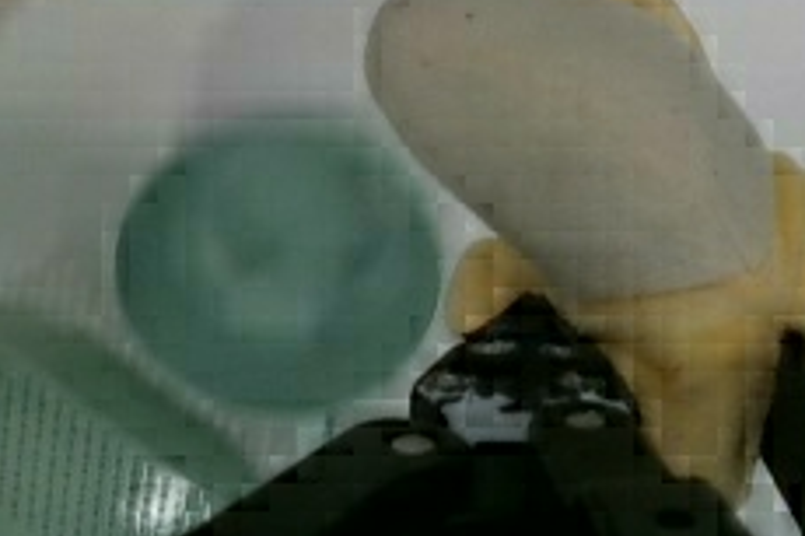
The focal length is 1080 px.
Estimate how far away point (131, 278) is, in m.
0.46
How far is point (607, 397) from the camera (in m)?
0.12
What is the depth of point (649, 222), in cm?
16.1
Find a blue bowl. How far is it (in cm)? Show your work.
Position in the image: (278, 264)
Endpoints: (117, 264), (439, 264)
Size in pixels = 439 - 117 = 322 px
Physical size ≈ 13.9 cm
Depth = focal length · physical size / size in pixels = 1080 · 13.9 / 322 = 46.6 cm
